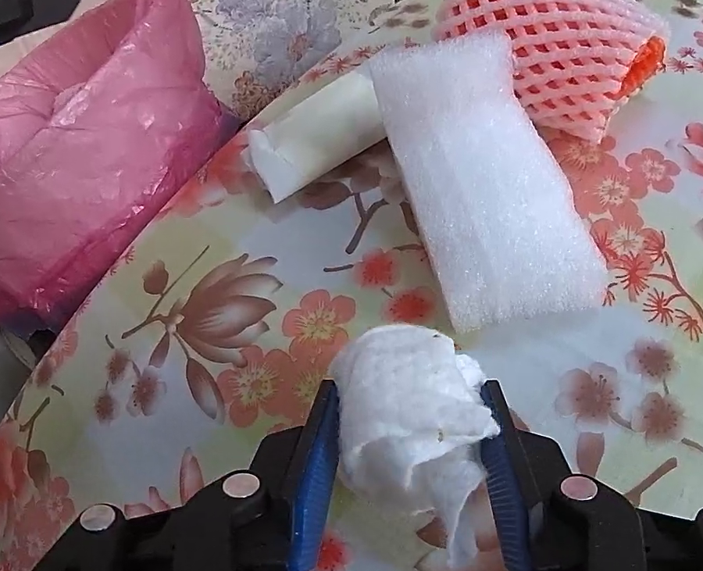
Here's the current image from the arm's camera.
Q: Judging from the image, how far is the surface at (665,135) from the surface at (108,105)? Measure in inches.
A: 10.6 in
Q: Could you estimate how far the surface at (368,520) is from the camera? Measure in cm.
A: 13.8 cm
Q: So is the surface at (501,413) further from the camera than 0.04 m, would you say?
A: yes
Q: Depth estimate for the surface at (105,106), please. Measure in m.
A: 0.210 m
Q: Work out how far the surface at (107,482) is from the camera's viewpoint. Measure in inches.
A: 6.8 in
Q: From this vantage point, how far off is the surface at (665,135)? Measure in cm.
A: 17.7 cm
